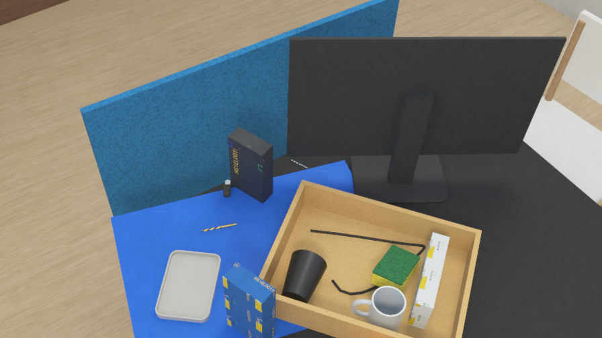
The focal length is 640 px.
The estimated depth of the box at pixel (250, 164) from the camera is 1.39 m.
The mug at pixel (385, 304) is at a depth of 1.29 m.
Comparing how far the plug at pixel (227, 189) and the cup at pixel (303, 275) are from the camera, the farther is the plug.
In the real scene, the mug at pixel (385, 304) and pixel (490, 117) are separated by 0.47 m, point to point.
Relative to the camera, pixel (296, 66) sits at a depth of 1.26 m.
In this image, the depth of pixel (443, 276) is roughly 1.36 m.
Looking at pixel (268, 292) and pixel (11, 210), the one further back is pixel (11, 210).
